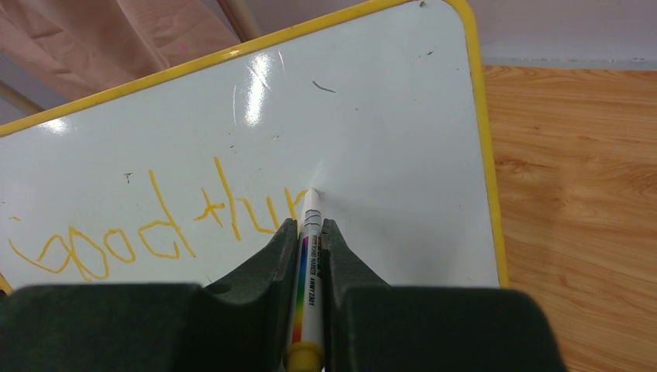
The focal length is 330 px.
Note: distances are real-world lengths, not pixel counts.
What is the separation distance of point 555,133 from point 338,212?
29.3 centimetres

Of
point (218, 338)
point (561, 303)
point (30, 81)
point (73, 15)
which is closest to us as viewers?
point (218, 338)

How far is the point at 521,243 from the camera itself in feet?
1.033

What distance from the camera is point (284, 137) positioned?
0.637ft

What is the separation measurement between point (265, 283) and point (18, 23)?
0.404 m

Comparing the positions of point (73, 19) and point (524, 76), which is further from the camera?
point (524, 76)

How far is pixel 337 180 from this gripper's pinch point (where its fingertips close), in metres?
0.058

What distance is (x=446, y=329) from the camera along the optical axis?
0.032 m

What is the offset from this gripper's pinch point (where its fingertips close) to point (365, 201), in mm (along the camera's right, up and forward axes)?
(30, 9, 56)

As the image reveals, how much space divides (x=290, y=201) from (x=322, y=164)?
3.2cm

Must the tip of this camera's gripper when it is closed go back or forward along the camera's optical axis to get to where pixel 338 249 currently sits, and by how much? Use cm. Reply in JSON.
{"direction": "back", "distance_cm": 4.2}

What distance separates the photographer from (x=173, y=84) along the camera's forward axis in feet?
0.614

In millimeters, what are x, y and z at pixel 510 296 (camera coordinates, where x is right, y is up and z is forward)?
(19, -12, 35)

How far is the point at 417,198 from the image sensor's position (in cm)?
20.2

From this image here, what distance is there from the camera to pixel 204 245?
0.221 meters

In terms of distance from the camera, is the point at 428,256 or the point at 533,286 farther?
the point at 533,286

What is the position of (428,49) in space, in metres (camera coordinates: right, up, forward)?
(0.053, 0.069, 0.172)

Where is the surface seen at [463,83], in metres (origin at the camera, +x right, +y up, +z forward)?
(0.073, 0.053, 0.175)

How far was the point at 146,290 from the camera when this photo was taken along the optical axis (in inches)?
1.37

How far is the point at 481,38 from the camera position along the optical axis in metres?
0.433

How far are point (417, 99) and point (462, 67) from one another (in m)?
0.027

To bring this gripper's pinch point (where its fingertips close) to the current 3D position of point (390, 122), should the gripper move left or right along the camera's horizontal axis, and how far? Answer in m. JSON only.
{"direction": "right", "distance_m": 0.042}

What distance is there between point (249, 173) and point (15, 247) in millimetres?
177

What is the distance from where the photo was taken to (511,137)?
37.2 centimetres

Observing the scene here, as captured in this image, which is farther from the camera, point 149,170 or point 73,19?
point 73,19

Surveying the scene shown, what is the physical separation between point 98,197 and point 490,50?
0.472 meters

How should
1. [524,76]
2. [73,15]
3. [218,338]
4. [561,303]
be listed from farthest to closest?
[524,76] → [561,303] → [73,15] → [218,338]
